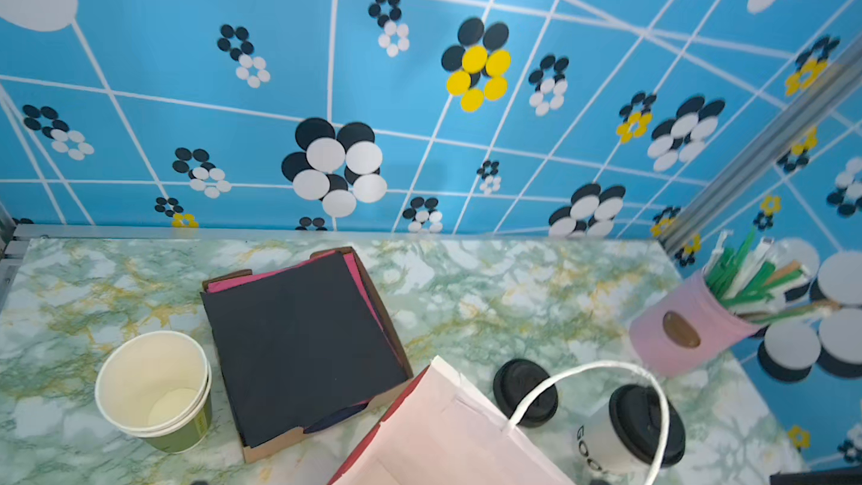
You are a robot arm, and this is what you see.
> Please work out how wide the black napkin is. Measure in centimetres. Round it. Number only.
20
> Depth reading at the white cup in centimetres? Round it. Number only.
51
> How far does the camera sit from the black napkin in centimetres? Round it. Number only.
50
